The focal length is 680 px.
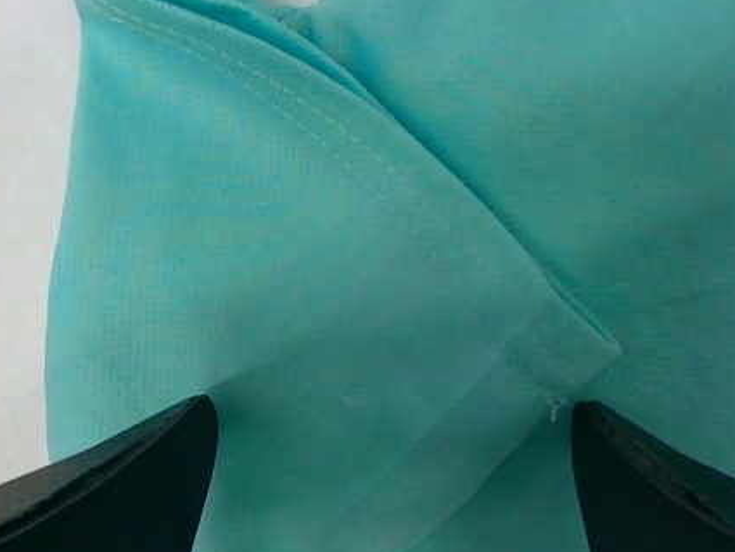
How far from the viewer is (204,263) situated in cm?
16.2

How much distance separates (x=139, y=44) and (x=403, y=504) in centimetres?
12.1

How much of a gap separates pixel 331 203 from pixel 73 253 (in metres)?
0.063

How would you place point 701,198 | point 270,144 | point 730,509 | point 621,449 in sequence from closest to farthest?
1. point 730,509
2. point 621,449
3. point 701,198
4. point 270,144

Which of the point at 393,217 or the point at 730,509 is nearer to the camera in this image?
the point at 730,509

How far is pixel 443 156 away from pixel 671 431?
0.078 m

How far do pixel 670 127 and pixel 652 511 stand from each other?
3.20 inches

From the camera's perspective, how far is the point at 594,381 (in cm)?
14.5

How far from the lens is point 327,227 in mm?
160

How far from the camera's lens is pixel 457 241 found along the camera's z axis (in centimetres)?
15.1

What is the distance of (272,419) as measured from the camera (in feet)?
0.536

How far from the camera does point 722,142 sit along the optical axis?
135 mm

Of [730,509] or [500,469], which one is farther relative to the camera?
[500,469]

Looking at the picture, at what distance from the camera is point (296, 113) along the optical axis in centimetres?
15.5

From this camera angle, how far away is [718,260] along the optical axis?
0.448ft

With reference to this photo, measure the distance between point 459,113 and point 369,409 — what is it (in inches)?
2.75

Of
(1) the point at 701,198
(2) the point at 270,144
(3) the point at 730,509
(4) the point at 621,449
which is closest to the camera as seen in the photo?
(3) the point at 730,509

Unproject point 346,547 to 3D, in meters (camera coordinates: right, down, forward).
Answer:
(-0.005, 0.067, 0.164)

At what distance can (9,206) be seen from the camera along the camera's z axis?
0.613ft

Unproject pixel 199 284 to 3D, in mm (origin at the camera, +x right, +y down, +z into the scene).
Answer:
(-39, 2, 162)

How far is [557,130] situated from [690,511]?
8.8cm

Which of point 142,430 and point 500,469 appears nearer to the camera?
point 142,430

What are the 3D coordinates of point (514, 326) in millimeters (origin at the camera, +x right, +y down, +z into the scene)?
(33, 11, 149)
